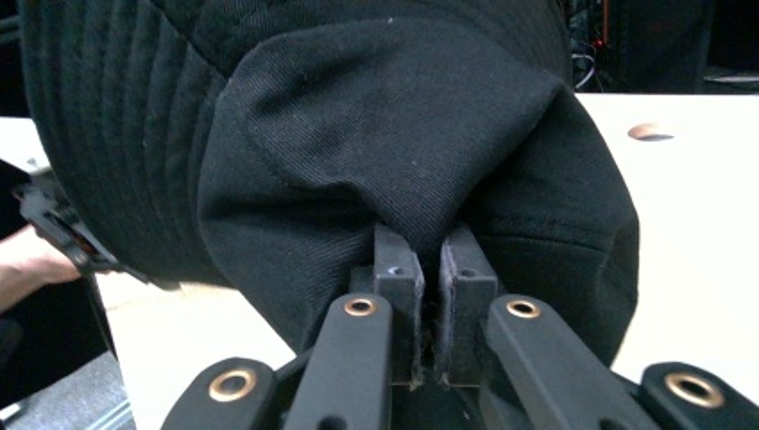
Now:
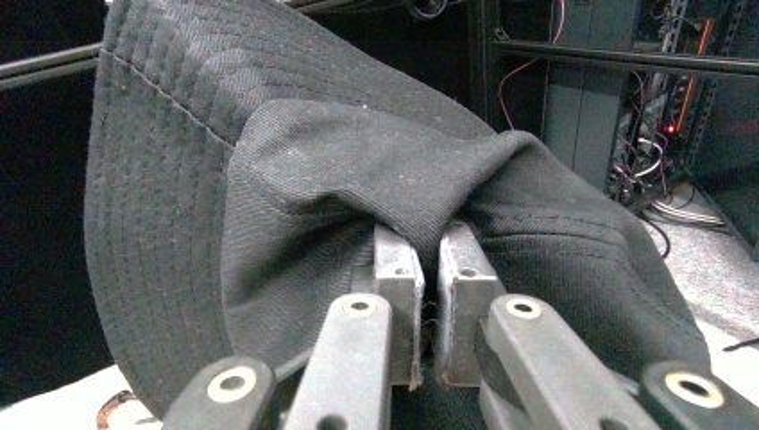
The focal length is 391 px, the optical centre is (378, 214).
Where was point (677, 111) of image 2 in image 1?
[600, 24]
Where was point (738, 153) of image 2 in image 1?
[657, 43]
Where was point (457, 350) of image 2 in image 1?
moved
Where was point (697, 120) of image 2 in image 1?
[619, 29]
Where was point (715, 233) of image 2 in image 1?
hidden
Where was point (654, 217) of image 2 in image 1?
hidden
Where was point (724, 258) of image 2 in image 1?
hidden
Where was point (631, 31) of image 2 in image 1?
out of view
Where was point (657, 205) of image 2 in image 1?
hidden
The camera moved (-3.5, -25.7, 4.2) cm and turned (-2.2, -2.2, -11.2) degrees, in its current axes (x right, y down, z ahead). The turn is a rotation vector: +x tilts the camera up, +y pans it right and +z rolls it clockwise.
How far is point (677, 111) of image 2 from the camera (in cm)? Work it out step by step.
Match in image 1: (600, 24)
Lens distortion: small
Without the rotation = (600, 24) rotated by (2.2, 2.2, 11.2) degrees = (660, 51)
Shift in y = 51 − 111 = -60 px
Pixels from centre = 51 − 214 = -163 px
Depth = (focal length × move down − pixels from centre × move ahead) ÷ shift = (391 × (-25.7) − (-163) × 4.2) ÷ (-60) = (-10048.7 − (-684.6)) ÷ (-60) = -9364.1 ÷ (-60) = 156.1 cm
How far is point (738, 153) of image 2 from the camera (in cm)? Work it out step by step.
Match in image 1: (657, 43)
Lens distortion: small
Without the rotation = (657, 43) rotated by (2.2, 2.2, 11.2) degrees = (716, 81)
Shift in y = 81 − 153 = -72 px
Pixels from centre = 81 − 214 = -133 px
Depth = (focal length × move down − pixels from centre × move ahead) ÷ shift = (391 × (-25.7) − (-133) × 4.2) ÷ (-72) = (-10048.7 − (-558.6)) ÷ (-72) = -9490.1 ÷ (-72) = 131.8 cm
